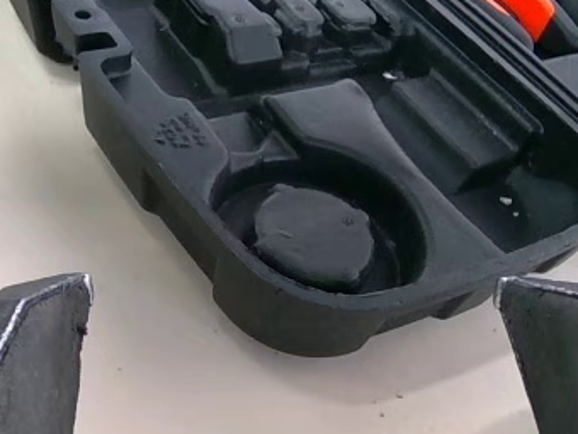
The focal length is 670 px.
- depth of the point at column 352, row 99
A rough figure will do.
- 21 cm
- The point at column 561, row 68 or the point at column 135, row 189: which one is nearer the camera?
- The point at column 135, row 189
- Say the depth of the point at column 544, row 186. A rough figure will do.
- 23 cm
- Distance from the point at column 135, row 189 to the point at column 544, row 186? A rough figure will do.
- 13 cm
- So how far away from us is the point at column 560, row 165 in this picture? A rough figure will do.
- 23 cm
